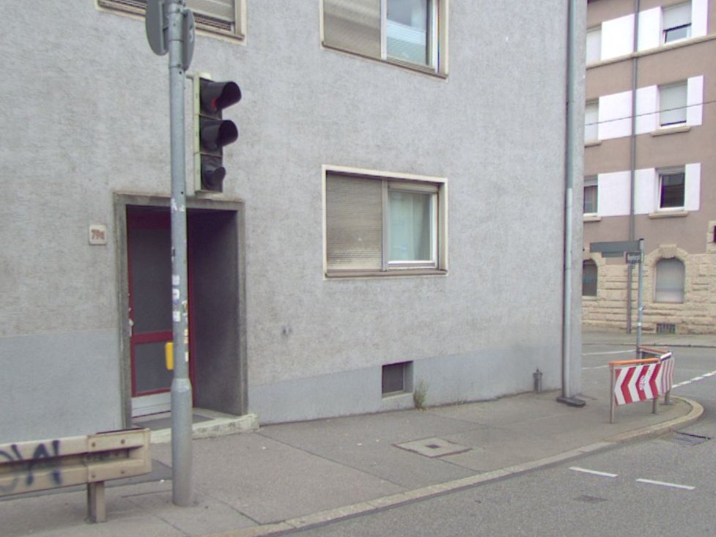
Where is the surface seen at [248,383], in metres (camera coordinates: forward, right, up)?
(7.94, -1.23, -1.23)

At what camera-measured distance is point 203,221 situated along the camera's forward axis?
8325 mm

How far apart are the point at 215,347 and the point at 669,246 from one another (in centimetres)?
2701

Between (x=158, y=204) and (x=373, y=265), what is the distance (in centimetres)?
320

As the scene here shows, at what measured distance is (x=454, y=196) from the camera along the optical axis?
1101 centimetres

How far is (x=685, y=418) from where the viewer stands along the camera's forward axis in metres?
10.8

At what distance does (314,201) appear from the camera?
29.1ft

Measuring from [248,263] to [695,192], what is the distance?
88.1 feet

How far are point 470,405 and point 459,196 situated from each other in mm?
2939

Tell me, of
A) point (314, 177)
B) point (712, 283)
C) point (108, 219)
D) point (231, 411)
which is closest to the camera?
point (108, 219)

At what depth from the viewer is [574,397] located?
9381 millimetres

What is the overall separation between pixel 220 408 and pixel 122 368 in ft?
5.10

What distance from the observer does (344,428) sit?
326 inches

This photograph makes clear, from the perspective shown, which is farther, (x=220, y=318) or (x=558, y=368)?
(x=558, y=368)

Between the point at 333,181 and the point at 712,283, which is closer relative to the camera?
the point at 333,181

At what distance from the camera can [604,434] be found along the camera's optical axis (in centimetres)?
918

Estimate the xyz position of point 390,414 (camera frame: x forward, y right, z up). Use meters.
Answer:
(9.43, 0.41, -1.82)

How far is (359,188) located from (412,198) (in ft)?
4.60

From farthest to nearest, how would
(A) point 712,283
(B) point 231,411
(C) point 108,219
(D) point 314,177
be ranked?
1. (A) point 712,283
2. (D) point 314,177
3. (B) point 231,411
4. (C) point 108,219

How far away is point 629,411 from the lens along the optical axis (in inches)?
440

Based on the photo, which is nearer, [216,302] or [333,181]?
[216,302]

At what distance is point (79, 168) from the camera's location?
6554 mm

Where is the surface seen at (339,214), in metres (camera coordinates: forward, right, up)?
(9.33, -0.25, 0.66)
